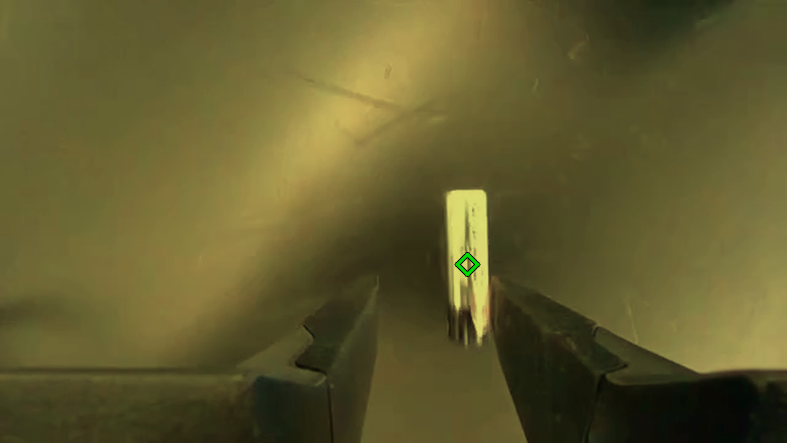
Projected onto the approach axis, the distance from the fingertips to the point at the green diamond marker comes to two centimetres.
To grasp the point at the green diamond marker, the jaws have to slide right.
